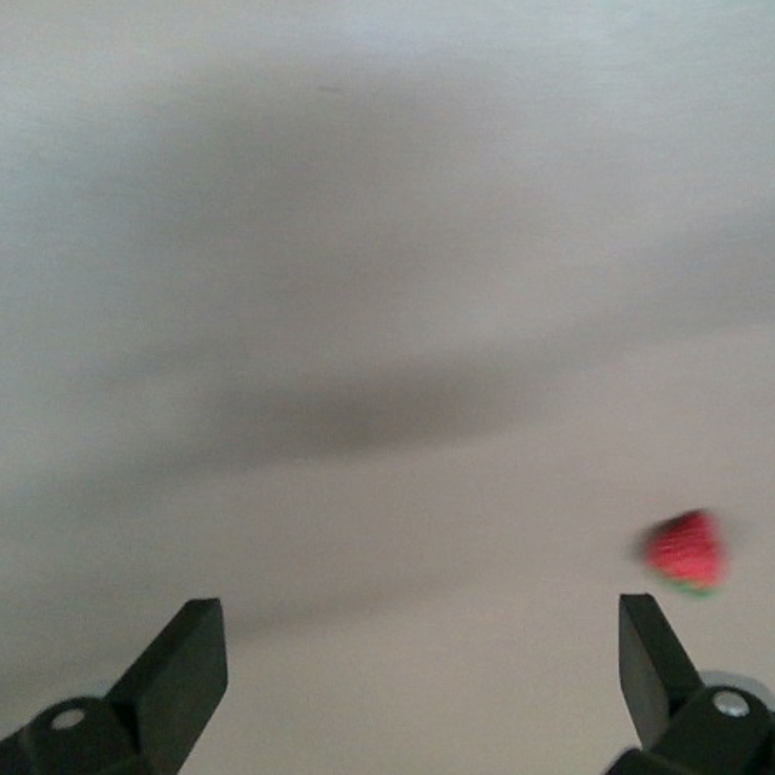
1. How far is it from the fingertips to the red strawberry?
About 19.0 centimeters.
